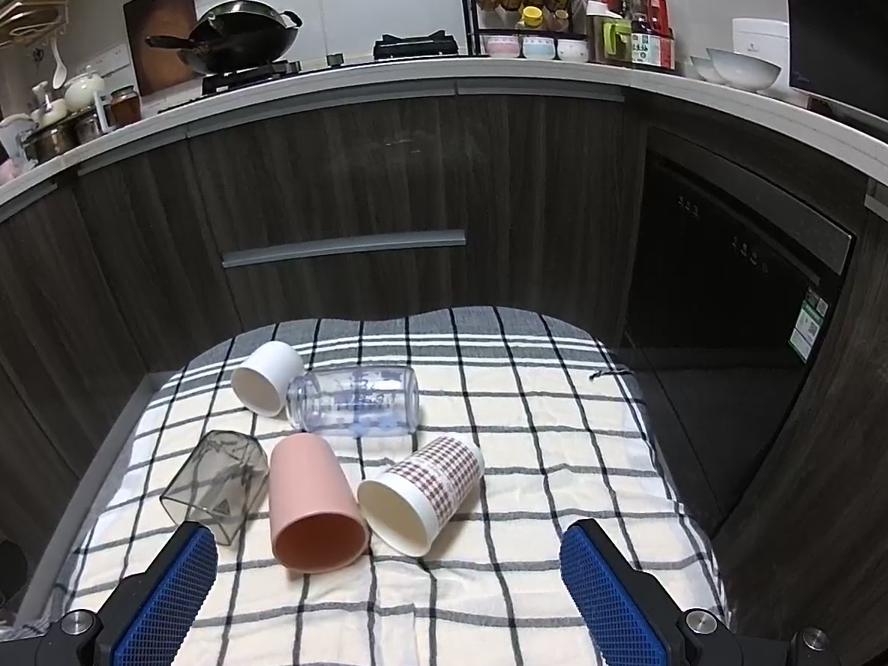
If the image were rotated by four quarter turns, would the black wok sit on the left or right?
Left
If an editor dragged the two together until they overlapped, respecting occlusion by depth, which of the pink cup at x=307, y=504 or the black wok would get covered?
The black wok
